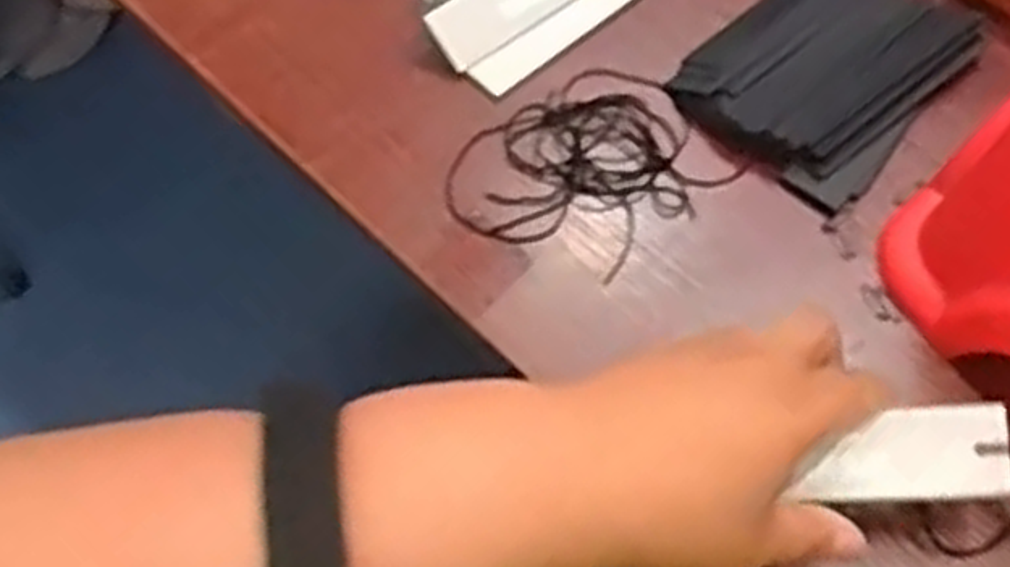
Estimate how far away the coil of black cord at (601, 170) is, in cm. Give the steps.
Edges: (478, 236), (666, 84)
Actual size ~ 11.3 cm
Size in the image = sqrt((666 - 478)**2 + (236 - 84)**2) = 242 px
Focal length ~ 1230 px
Depth = focal length * actual size / size in the image = 1230 * 11.3 / 242 = 57.4 cm
